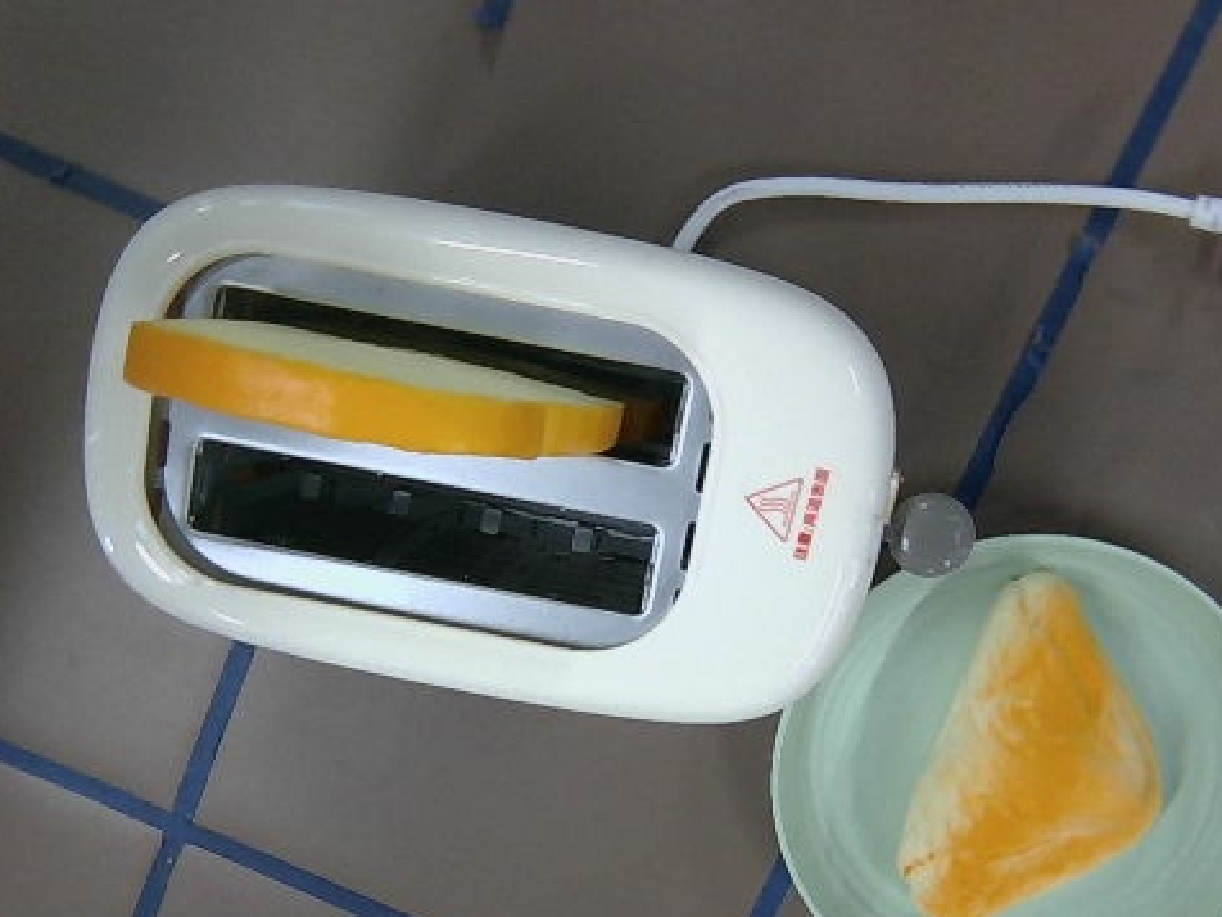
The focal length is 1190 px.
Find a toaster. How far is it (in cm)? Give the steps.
Pixel: (673, 574)
Opposite edges: (91, 376), (880, 529)
Apparent size = sqrt((880 - 91)^2 + (529 - 376)^2) = 804 px
True size ≈ 21.5 cm
Distance from the camera = focal length * true size / apparent size = 1190 * 21.5 / 804 = 31.8 cm
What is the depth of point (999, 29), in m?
0.437
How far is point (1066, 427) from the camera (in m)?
0.460
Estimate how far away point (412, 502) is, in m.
0.368
